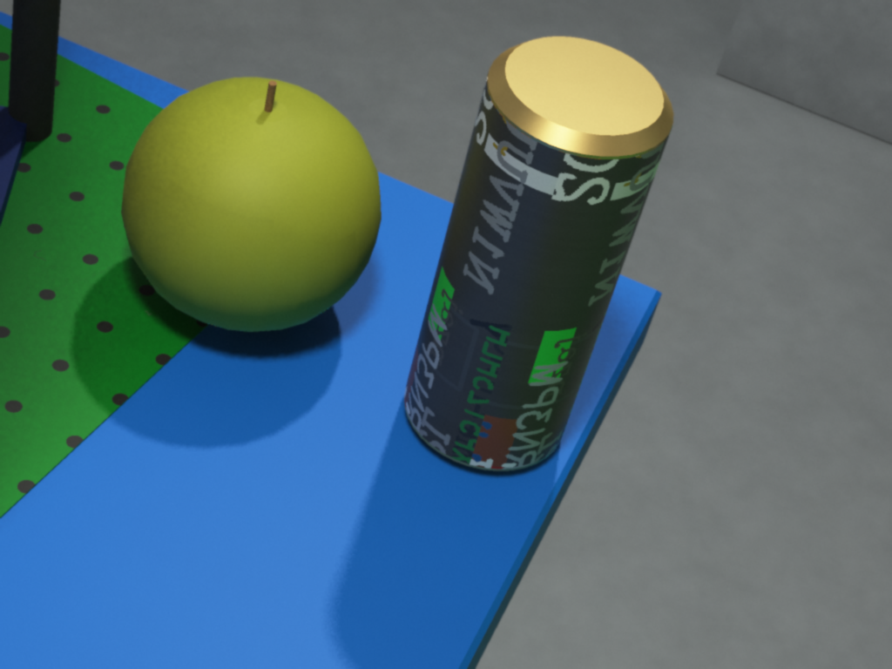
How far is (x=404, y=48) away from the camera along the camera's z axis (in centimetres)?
231.8

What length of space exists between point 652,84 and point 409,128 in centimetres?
170.2

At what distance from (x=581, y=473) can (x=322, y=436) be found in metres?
1.280

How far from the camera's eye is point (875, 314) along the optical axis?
211.7 centimetres

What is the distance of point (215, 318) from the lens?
568 mm

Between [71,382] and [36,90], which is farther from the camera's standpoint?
[36,90]

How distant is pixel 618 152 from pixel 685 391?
1.487m

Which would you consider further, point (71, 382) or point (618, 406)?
point (618, 406)

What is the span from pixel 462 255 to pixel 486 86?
0.172 ft

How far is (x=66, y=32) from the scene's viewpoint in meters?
2.198

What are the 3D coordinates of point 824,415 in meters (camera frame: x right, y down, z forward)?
(0.410, 0.088, 1.970)

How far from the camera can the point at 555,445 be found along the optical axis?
0.578 meters

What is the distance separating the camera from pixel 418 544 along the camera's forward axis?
546mm

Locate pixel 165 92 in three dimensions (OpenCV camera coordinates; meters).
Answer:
(-0.105, -0.091, 0.682)

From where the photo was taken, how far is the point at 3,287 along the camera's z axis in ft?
1.933

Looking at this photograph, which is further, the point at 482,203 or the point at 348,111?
the point at 348,111

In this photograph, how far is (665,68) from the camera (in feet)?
7.893

